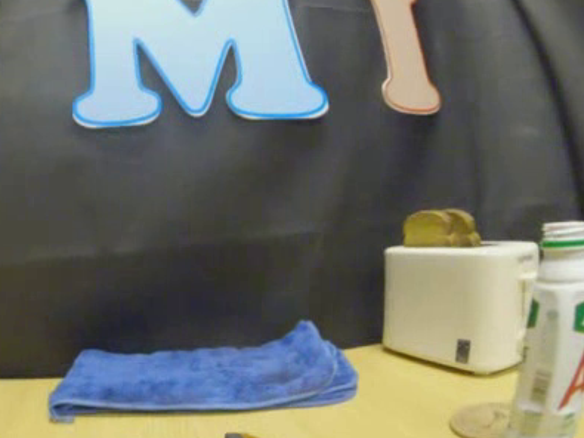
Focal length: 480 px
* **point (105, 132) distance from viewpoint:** 0.499 metres
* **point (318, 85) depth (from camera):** 0.597 metres
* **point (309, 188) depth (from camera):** 0.603 metres
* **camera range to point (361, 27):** 0.630 metres
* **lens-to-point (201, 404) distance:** 0.401 metres
